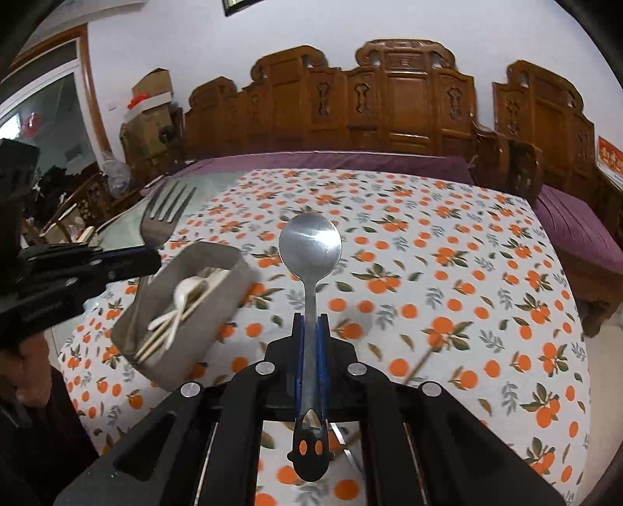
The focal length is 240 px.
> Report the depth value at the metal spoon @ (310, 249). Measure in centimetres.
roughly 15.7 cm
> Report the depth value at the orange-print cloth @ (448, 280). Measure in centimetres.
roughly 28.6 cm
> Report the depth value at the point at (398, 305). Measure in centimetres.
roughly 27.2 cm
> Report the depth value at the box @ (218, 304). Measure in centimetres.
roughly 27.1 cm
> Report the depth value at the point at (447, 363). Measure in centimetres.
roughly 20.3 cm
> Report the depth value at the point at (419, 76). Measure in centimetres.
roughly 81.6 cm
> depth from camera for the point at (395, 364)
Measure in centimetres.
roughly 21.8 cm
